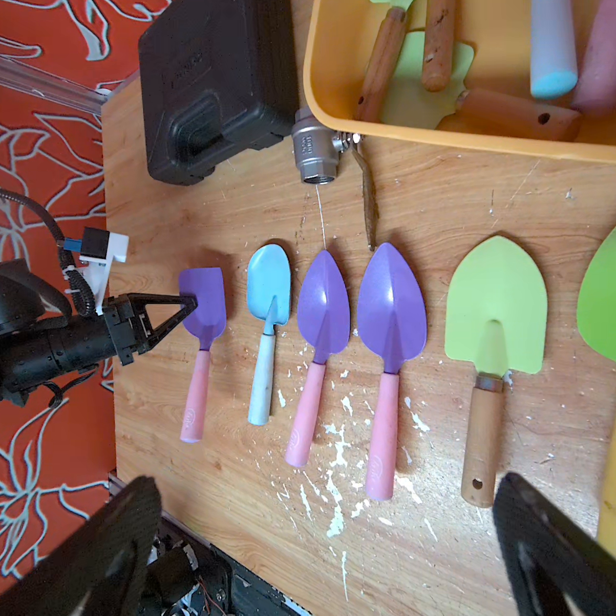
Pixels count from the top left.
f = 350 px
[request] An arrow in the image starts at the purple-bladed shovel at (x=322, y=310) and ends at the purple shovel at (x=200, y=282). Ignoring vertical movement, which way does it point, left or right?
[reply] left
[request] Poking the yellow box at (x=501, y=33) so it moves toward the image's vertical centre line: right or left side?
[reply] right
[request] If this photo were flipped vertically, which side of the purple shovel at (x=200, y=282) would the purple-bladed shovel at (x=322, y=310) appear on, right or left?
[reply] right
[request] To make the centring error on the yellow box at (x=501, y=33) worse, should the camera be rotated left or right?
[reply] left
